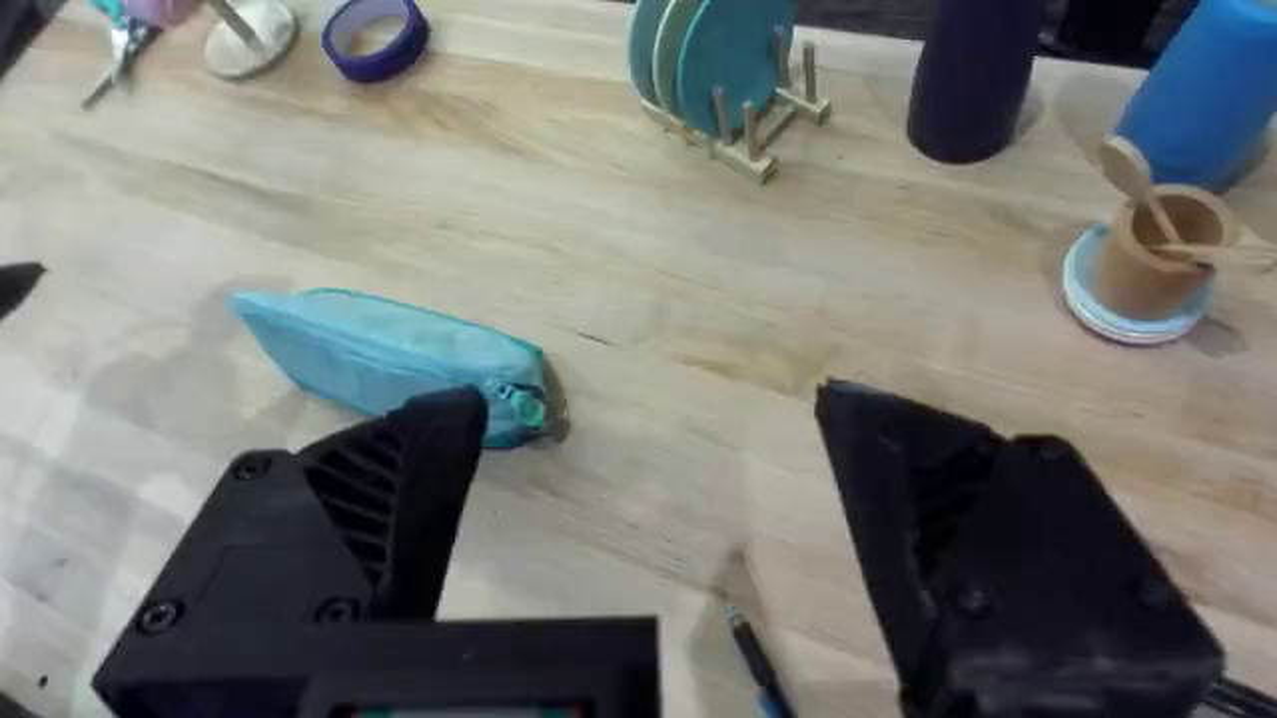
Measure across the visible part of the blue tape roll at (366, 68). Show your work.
Physical size ≈ 10.1 cm
Edges: (322, 41), (427, 41)
Apparent size = 427 - 322 = 105 px
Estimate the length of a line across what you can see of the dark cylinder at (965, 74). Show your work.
Physical size ≈ 6.9 cm
Edges: (919, 63), (1026, 89)
Apparent size = √((1026 - 919)² + (89 - 63)²) = 110 px
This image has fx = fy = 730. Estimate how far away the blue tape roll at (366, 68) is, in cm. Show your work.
Distance from the camera = focal length · physical size / apparent size = 730 · 10.1 / 105 = 70.2 cm
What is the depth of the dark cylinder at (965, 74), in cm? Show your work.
Distance from the camera = focal length · physical size / apparent size = 730 · 6.9 / 110 = 45.8 cm
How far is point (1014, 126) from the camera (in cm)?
52.6
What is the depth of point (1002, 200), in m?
0.505
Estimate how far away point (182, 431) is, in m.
0.572
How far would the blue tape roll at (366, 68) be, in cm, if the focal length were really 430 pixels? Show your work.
Distance from the camera = focal length · physical size / apparent size = 430 · 10.1 / 105 = 41.4 cm
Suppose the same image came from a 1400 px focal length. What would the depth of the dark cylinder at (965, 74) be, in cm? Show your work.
Distance from the camera = focal length · physical size / apparent size = 1400 · 6.9 / 110 = 87.8 cm
